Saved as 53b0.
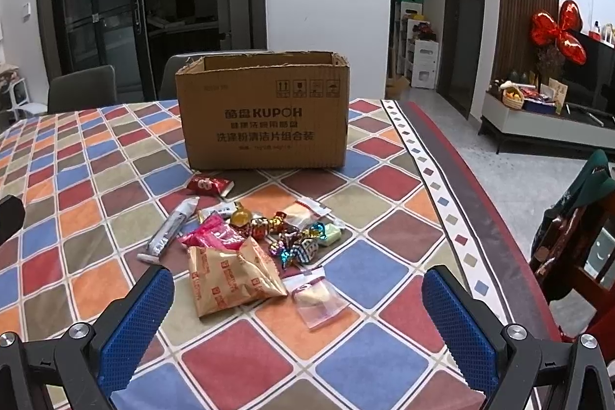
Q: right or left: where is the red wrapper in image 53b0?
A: Left
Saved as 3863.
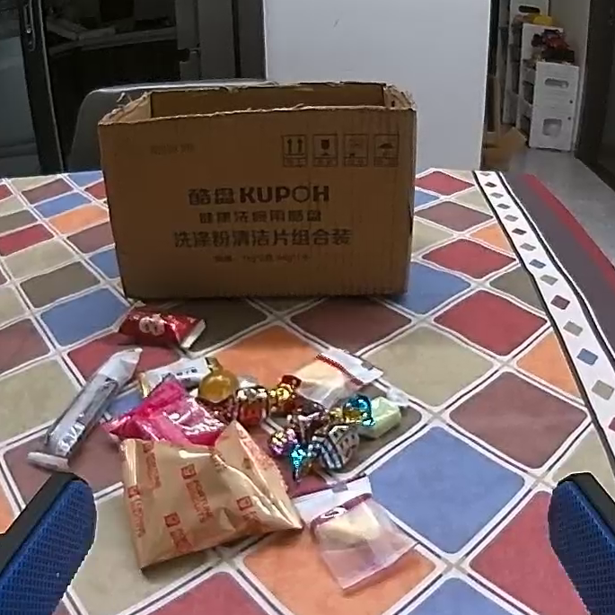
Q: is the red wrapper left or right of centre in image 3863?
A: Left
